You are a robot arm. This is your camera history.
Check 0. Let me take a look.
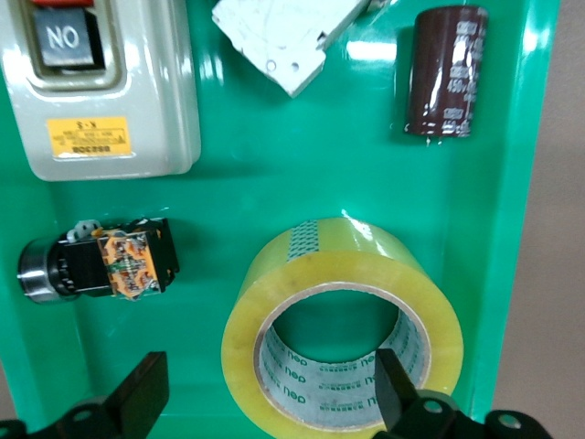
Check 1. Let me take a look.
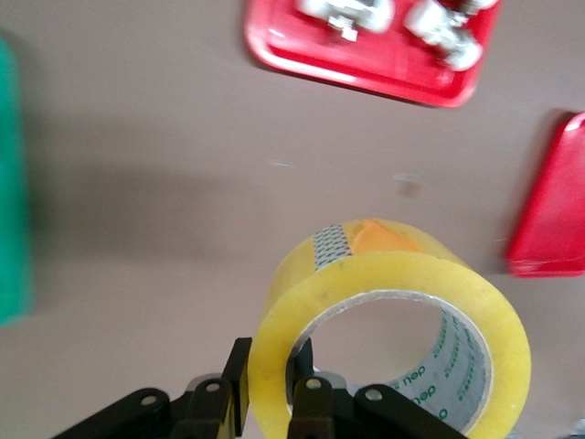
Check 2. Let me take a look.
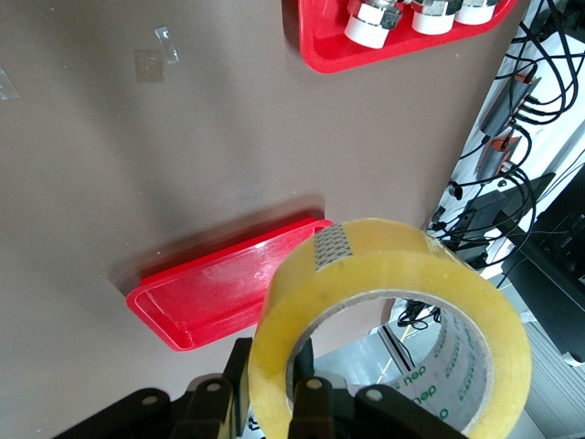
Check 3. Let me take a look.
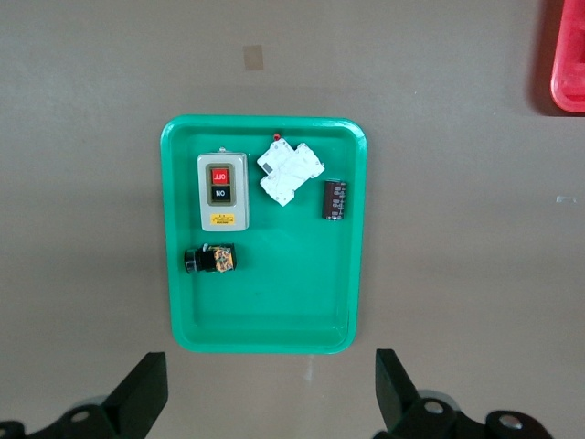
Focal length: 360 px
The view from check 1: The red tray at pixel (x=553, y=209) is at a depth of 0.713 metres.
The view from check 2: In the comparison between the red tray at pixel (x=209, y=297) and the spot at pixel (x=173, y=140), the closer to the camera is the spot at pixel (x=173, y=140).
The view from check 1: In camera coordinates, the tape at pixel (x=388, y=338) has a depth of 0.700 metres.
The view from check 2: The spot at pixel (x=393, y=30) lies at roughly 0.373 metres from the camera.
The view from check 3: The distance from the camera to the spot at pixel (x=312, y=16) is 0.439 metres.
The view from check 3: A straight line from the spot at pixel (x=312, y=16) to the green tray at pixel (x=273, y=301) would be 0.388 metres long.
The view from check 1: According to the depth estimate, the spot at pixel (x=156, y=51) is 0.396 metres from the camera.
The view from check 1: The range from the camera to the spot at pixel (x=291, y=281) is 0.135 metres.
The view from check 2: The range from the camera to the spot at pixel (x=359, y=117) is 0.475 metres.
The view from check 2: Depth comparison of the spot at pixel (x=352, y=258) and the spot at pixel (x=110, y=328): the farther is the spot at pixel (x=110, y=328).
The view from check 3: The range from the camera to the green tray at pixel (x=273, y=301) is 0.527 metres.
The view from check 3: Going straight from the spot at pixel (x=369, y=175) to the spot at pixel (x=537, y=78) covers 0.250 metres.
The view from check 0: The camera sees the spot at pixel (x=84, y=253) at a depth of 0.168 metres.
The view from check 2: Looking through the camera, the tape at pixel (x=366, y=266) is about 0.126 metres away.
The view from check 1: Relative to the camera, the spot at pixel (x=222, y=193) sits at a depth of 0.482 metres.
